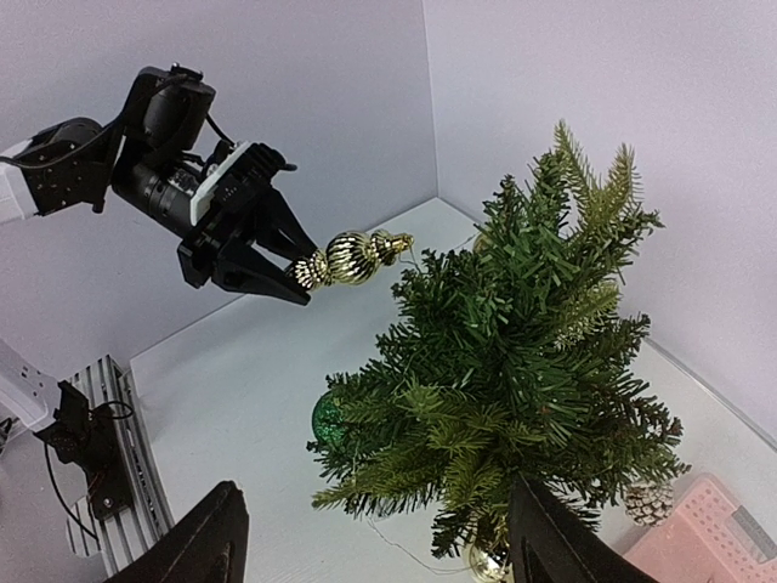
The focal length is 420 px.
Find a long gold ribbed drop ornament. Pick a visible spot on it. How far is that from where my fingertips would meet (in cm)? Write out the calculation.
Where the fingertips would meet: pixel (376, 506), depth ≈ 9.3 cm
Long gold ribbed drop ornament: pixel (355, 255), depth ≈ 28.7 cm
Forward = object depth - fingertip depth = 28.7 - 9.3 = 19.4 cm
Right of the fingertips ≈ -1.6 cm
Down from the fingertips ≈ -7.8 cm
Straight-line distance = √(forward² + right² + down²) = √(19.4² + (-1.6)² + (-7.8)²) = 21.0 cm
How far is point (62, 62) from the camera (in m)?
0.370
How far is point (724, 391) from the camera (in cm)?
46.8
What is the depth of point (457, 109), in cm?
70.5
